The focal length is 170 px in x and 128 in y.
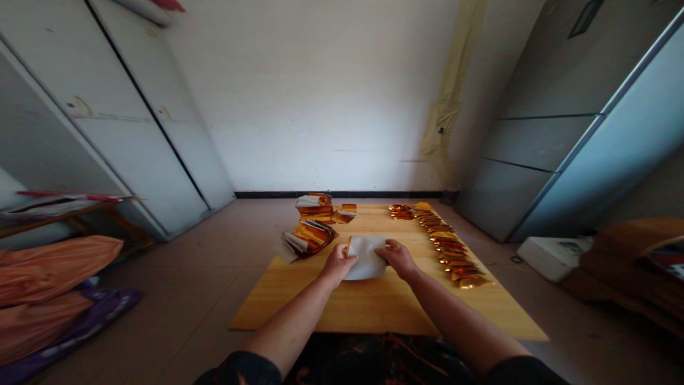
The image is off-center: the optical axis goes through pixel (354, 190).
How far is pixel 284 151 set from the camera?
67.17 inches

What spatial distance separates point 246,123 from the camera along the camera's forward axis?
1545mm

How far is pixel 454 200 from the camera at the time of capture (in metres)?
1.769

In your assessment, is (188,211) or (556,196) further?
(188,211)

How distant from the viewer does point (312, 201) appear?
27.39 inches

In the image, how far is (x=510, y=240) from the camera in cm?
121.4

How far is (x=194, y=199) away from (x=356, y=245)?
66.83 inches

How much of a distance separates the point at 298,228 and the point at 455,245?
0.541 metres

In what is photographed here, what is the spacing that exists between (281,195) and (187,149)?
94.6cm

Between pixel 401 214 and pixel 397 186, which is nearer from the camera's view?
pixel 401 214

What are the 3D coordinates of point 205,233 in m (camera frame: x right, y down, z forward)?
(-1.344, 0.515, 1.514)

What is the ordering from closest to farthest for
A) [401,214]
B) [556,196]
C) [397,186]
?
[401,214] → [556,196] → [397,186]

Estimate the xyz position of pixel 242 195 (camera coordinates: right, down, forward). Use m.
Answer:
(-1.326, 0.081, 1.985)

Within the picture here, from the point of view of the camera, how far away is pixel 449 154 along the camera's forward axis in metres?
1.757

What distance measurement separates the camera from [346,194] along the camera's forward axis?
2012mm

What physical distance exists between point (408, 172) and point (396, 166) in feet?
0.545

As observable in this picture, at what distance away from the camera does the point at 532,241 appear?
1084 millimetres

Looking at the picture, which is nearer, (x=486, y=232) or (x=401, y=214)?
(x=401, y=214)

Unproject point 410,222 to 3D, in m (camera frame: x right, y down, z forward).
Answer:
(0.220, 0.171, 0.667)

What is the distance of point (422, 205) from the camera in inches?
32.28

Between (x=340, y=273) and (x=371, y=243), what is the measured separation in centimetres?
13.4

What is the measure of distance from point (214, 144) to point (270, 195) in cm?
84.3

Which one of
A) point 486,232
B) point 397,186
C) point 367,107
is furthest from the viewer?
point 397,186
